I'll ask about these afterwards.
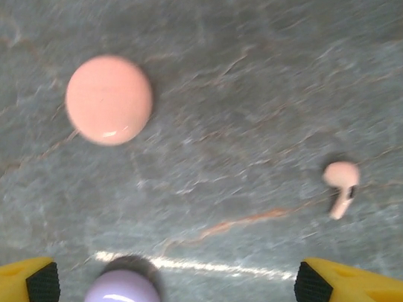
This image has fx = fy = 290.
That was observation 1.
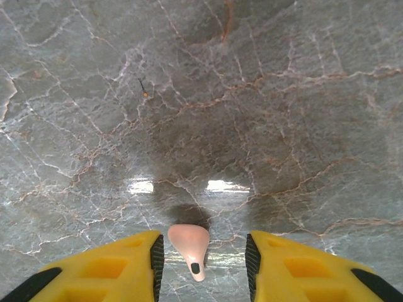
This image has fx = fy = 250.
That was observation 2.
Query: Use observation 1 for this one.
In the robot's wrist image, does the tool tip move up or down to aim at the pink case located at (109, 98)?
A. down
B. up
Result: B
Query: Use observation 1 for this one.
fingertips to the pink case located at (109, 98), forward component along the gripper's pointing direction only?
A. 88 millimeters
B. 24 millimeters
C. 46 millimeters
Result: A
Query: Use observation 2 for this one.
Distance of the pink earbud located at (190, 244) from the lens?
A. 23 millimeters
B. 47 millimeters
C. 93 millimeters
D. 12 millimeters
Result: C
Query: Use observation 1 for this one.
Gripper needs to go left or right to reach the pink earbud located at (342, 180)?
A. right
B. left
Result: A
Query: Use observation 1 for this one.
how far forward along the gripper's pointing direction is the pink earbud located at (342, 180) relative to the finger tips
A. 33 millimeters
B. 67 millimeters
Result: B
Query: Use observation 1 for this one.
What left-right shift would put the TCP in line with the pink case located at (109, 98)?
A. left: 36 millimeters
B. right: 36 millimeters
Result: A
